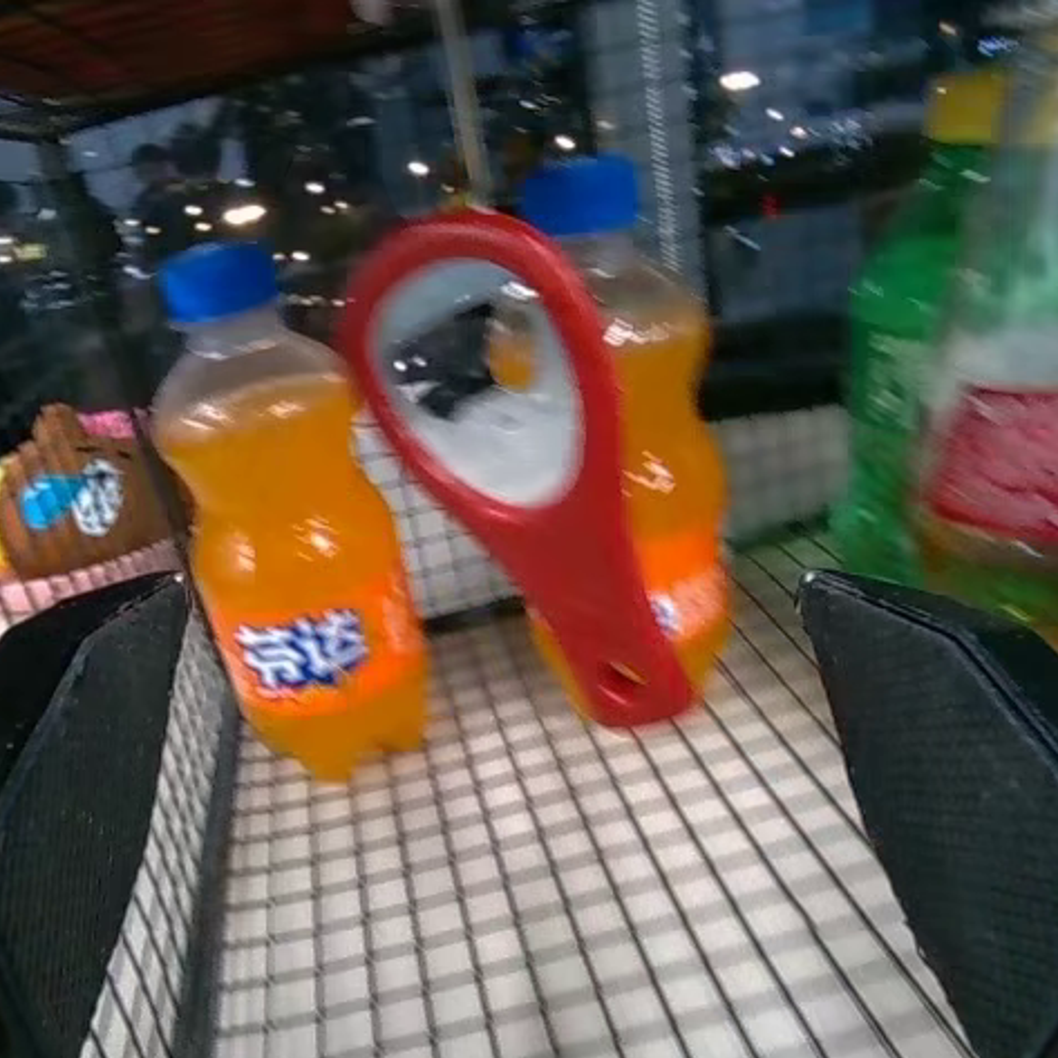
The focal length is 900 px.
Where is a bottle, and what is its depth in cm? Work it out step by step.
Location: (296, 564)
Edge pixels: (199, 246), (358, 760)
Apparent span = √((358 - 199)² + (760 - 246)²) = 538 px
Actual span ≈ 16.3 cm
Depth = focal length · actual span / apparent span = 900 · 16.3 / 538 = 27.3 cm
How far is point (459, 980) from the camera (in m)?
0.214
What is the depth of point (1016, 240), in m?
0.176
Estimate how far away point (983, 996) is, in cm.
7.0
